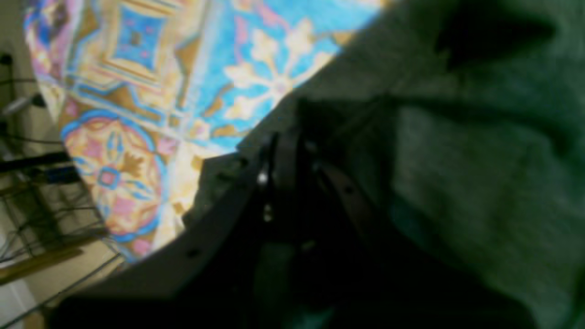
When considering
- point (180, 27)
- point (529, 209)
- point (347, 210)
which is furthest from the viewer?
point (180, 27)

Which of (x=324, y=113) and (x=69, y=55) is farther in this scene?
(x=69, y=55)

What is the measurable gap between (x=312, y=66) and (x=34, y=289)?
2103mm

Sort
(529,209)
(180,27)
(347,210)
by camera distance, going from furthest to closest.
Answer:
(180,27), (529,209), (347,210)

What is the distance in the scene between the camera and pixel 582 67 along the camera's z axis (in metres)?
0.088

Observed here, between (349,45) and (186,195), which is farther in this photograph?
(186,195)

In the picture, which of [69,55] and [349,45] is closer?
[349,45]

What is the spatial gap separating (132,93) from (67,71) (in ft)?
0.161

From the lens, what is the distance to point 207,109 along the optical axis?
13.4 cm

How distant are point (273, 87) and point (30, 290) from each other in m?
2.122

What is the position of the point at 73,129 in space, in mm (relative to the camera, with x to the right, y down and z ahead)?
(-140, -23, 159)

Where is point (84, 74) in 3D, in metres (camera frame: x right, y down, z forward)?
(-0.125, -0.054, 0.149)

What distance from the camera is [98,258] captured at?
46.60 inches

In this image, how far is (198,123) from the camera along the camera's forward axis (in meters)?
0.138

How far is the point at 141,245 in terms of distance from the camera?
164 mm

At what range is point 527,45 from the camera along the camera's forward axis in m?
0.090

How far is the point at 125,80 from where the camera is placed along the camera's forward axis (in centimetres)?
14.3

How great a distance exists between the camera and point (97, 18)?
5.49 inches

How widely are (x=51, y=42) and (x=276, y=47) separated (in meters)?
0.144

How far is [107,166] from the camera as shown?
158mm

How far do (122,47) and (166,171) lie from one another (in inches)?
2.88

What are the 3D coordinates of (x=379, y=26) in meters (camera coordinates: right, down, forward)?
(0.037, -0.059, 0.107)
